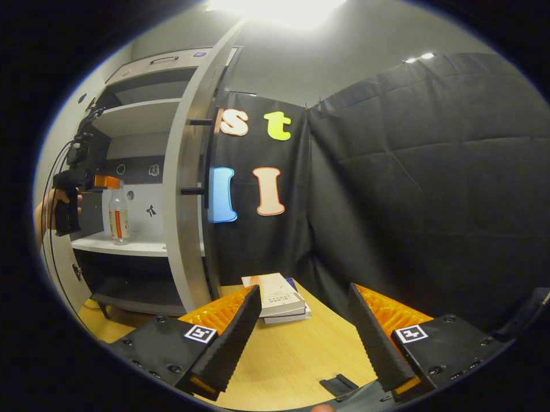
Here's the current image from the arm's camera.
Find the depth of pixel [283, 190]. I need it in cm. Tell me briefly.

About 108.0cm.

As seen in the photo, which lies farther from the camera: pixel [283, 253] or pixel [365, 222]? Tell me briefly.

I'd go with pixel [283, 253].

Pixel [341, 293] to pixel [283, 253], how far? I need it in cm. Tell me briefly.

Straight line: 43.0cm.

